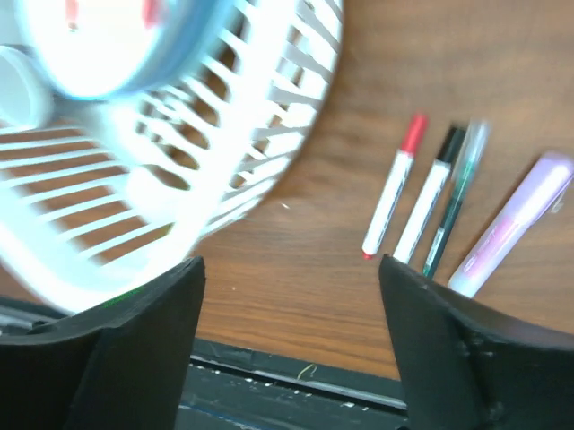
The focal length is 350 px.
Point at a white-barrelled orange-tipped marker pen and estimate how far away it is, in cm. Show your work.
Location: (401, 166)
Edge pixels: (365, 257), (422, 114)
Size in the image = √((422 − 365)² + (257 − 114)²) = 154 px
True size ≈ 12.6 cm
Depth = focal length × true size / size in the image = 350 × 12.6 / 154 = 28.6 cm
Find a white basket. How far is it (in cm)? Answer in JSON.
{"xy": [236, 139], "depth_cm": 15.2}
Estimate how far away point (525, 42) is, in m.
0.234
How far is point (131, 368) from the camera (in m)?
0.083
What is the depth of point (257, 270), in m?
0.359
